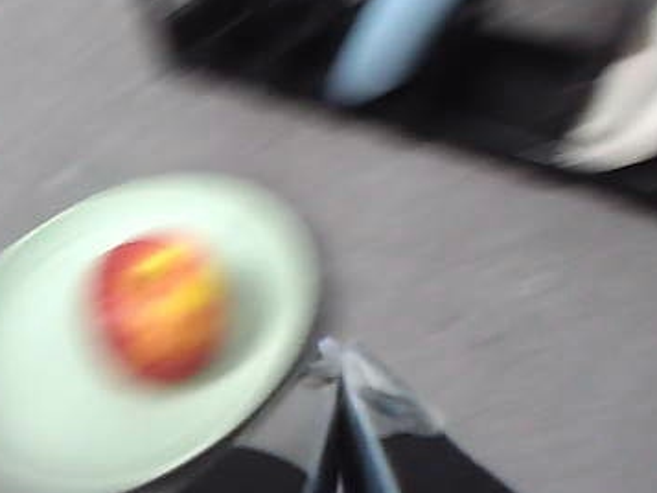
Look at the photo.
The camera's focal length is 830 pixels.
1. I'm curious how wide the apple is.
6.7 centimeters.
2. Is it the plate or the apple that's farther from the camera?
The plate.
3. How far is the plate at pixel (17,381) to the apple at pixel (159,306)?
11.9 centimeters.
